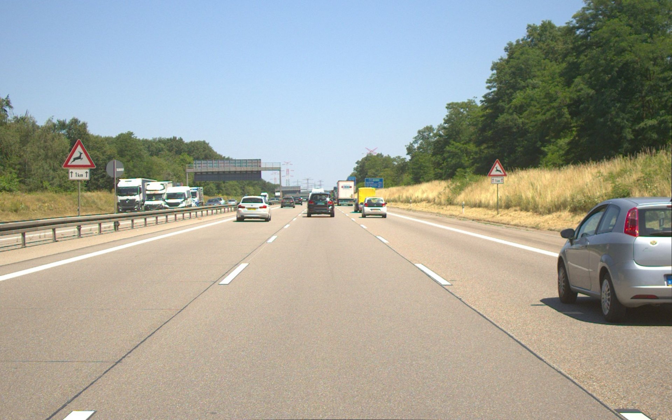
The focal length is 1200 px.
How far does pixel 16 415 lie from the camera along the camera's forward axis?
26.7ft

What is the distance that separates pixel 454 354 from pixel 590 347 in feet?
5.13

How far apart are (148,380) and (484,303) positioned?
777 centimetres

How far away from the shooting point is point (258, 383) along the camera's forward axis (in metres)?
9.58

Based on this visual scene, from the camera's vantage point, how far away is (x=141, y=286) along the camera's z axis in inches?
754

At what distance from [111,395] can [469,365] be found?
10.5 feet

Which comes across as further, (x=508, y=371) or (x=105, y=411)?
(x=508, y=371)

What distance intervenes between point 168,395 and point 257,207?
2250 inches

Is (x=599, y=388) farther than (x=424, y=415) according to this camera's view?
Yes

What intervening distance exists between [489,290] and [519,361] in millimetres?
8005

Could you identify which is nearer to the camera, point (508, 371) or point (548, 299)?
point (508, 371)

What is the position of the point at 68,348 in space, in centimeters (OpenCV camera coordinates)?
(-256, 137, 1156)

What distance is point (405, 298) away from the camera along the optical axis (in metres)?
17.3

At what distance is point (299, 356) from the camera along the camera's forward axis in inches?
442

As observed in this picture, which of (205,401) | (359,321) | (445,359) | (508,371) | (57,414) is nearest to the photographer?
(57,414)

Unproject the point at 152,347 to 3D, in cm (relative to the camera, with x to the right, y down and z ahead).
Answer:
(-176, 138, 1170)

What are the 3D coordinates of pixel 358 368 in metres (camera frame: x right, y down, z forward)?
(0.21, 1.40, 10.38)

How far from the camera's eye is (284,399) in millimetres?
8819

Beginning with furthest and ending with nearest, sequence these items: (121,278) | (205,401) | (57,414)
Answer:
1. (121,278)
2. (205,401)
3. (57,414)

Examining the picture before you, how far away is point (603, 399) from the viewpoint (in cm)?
890

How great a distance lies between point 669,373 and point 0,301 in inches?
387

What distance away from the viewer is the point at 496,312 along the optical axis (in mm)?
15301

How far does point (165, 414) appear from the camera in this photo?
820 cm
